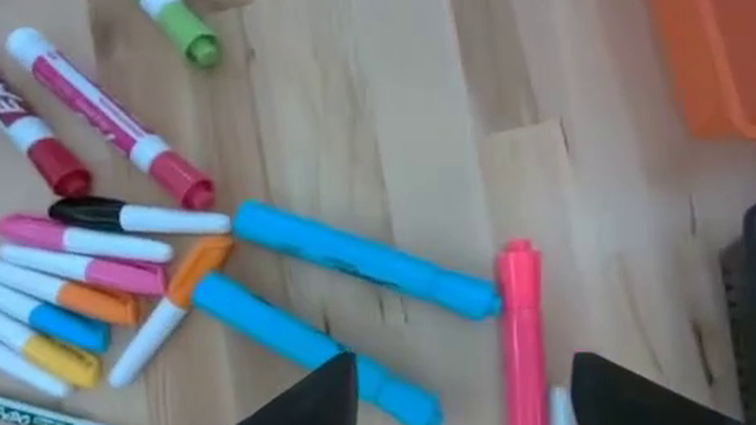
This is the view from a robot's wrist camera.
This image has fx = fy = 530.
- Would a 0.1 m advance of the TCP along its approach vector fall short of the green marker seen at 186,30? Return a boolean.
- True
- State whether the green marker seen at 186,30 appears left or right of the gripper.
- Left.
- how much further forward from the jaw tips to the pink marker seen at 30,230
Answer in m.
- 0.143 m.
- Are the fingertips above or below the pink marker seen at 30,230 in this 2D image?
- Below.
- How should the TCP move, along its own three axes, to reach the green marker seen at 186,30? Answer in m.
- Left by 0.113 m / up by 0.077 m / forward by 0.164 m.
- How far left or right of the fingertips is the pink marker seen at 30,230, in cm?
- Left by 19.1 cm.
